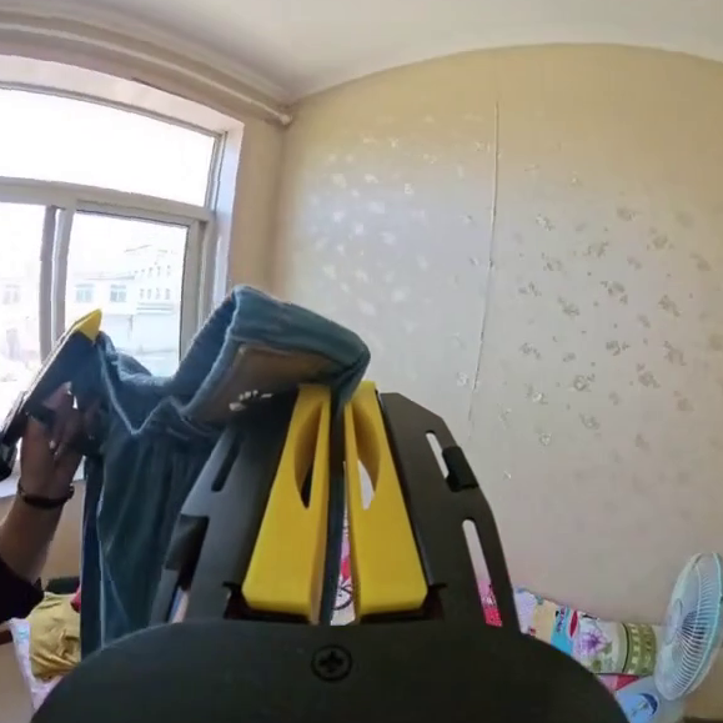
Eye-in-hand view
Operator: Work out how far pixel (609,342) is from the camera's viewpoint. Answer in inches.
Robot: 41.4in.
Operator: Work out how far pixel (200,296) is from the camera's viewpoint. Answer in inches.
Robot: 73.7in.
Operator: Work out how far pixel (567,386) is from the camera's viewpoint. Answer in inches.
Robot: 45.0in.
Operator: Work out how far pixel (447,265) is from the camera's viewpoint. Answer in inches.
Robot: 53.9in.
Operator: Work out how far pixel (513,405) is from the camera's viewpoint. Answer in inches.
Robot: 49.6in.
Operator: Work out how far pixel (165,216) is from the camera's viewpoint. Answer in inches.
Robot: 62.3in.
